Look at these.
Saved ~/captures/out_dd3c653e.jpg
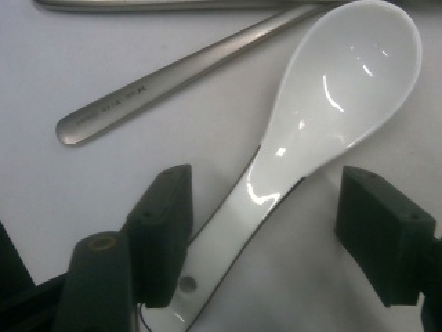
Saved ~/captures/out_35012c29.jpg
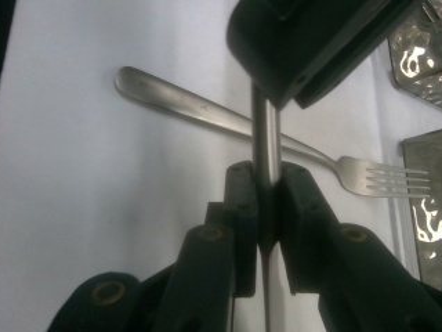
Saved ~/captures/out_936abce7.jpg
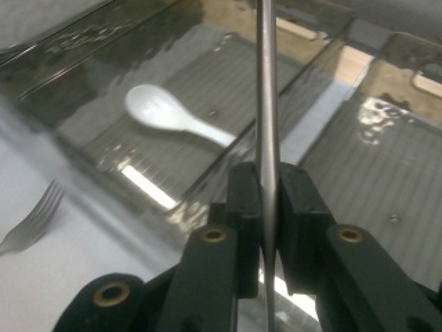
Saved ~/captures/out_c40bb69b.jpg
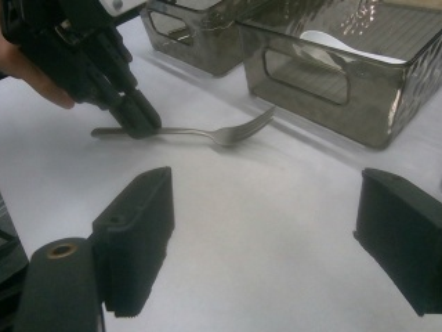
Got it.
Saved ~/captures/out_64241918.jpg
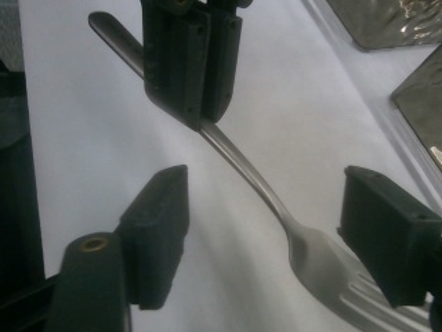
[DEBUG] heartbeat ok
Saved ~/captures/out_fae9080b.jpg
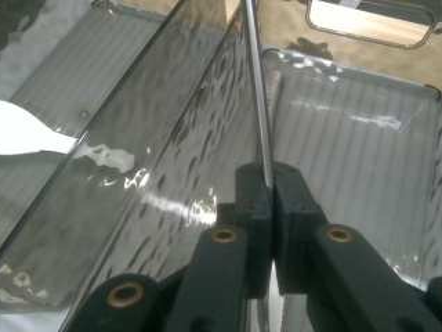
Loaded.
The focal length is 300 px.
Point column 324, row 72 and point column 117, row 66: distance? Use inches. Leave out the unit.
7.0
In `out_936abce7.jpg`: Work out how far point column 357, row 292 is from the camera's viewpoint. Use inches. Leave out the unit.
2.1
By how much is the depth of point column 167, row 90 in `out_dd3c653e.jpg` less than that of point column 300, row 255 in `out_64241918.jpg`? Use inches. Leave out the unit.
1.4
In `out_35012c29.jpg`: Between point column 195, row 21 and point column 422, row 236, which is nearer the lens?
point column 195, row 21
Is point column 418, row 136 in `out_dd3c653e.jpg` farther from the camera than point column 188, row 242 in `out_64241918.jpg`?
no
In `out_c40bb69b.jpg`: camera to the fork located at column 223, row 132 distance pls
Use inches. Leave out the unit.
10.6
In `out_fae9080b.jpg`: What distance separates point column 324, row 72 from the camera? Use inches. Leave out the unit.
9.7
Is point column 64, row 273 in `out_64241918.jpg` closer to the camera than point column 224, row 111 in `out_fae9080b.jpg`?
yes
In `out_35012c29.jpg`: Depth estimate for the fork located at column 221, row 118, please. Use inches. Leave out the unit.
5.5
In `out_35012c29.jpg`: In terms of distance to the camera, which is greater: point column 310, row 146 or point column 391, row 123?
point column 391, row 123
